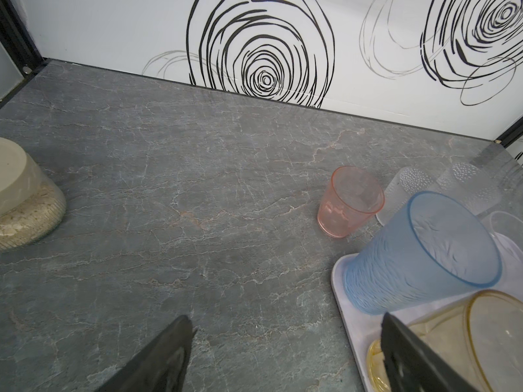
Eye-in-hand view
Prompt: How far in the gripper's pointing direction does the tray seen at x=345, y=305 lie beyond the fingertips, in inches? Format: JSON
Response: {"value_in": 4.9}

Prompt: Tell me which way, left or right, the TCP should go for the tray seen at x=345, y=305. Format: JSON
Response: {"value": "right"}

